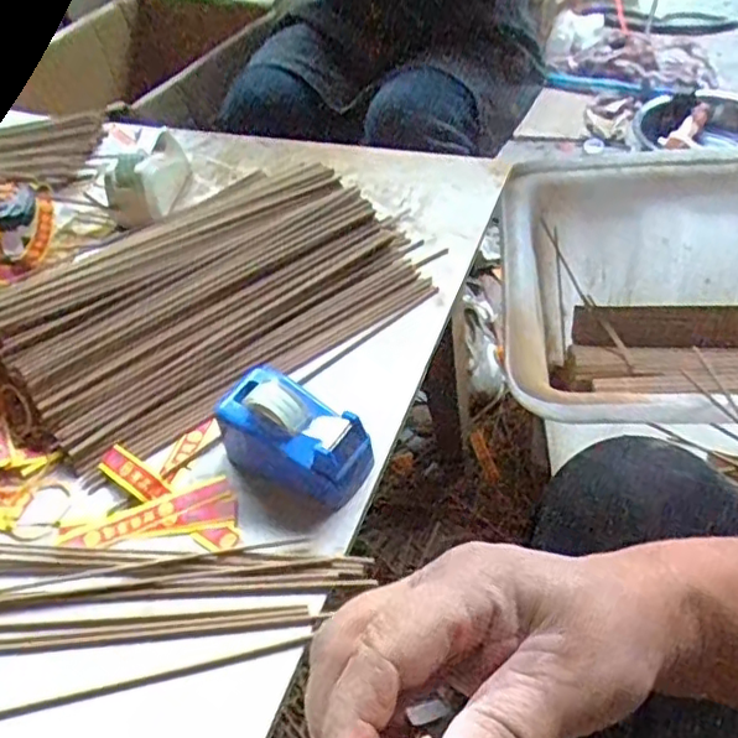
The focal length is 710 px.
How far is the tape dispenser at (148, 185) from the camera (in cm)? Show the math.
Edge pixels: (107, 206), (189, 162)
Actual size ≈ 9.7 cm
Size in the image = √((189 - 107)² + (206 - 162)²) = 93 px
Distance = focal length · actual size / size in the image = 710 · 9.7 / 93 = 74.1 cm
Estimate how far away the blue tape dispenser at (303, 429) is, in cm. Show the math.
Edge pixels: (220, 400), (364, 481)
Actual size ≈ 11.2 cm
Size in the image = √((364 - 220)² + (481 - 400)²) = 165 px
Distance = focal length · actual size / size in the image = 710 · 11.2 / 165 = 48.2 cm
